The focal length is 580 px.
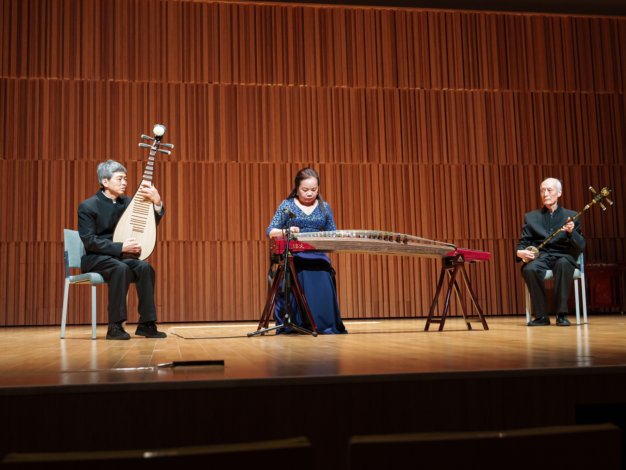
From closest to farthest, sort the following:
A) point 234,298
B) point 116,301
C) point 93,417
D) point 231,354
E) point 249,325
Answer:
point 93,417 → point 231,354 → point 116,301 → point 249,325 → point 234,298

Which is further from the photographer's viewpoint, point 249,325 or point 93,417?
point 249,325

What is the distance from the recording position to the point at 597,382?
151 centimetres

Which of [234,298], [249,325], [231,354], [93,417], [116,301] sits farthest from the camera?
[234,298]

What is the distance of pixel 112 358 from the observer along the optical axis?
82.3 inches

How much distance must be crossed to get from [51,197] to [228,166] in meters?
1.77

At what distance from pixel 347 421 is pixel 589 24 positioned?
6726mm

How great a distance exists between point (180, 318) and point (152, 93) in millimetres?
2354

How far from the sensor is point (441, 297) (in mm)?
6268

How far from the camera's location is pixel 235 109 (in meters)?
6.15

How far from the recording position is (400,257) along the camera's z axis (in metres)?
6.23

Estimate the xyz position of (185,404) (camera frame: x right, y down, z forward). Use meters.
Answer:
(-0.30, 0.40, 1.36)

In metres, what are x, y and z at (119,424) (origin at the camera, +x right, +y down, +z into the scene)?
(-0.45, 0.44, 1.34)

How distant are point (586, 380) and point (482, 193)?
5076mm

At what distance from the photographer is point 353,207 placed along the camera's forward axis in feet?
20.4

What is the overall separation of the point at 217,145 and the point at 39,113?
1788 millimetres

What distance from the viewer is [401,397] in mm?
1442

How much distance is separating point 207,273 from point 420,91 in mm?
3079

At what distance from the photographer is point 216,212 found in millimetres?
6011

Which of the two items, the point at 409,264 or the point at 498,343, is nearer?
the point at 498,343

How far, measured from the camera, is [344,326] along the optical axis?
383 centimetres

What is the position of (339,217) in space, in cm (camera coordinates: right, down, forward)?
(29, -18, 620)

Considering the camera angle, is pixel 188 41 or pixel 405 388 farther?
pixel 188 41
